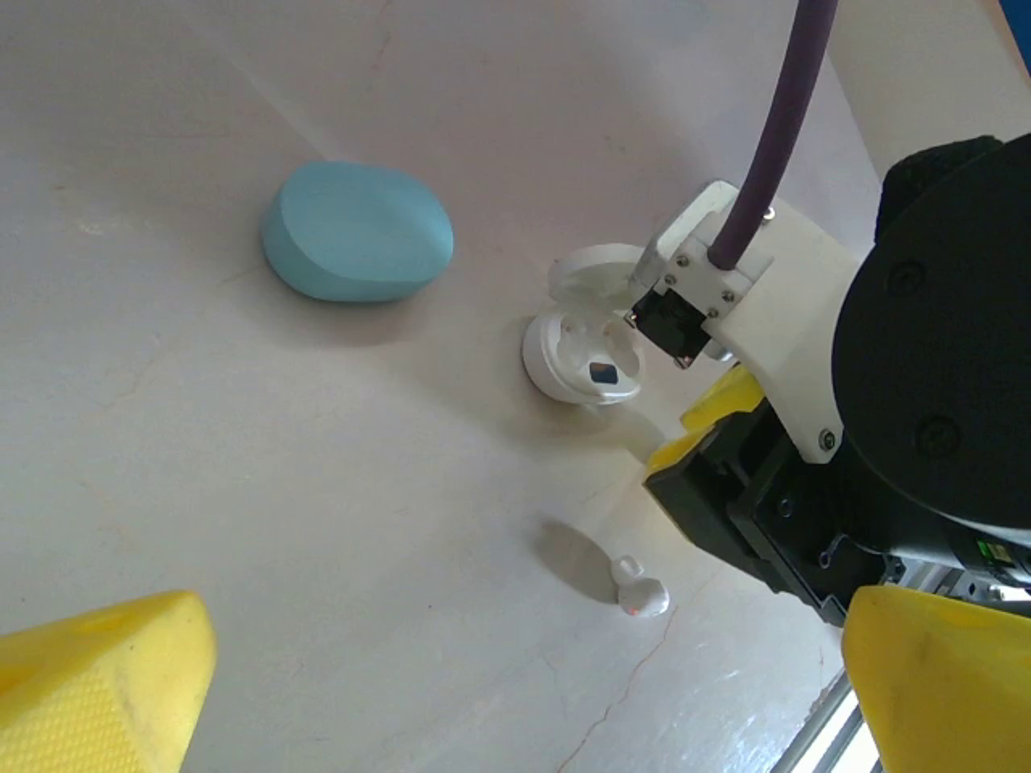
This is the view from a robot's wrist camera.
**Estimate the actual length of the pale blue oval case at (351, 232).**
6.0cm

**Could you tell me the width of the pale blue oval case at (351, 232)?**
4.2cm

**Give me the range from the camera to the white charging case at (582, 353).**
25.0cm

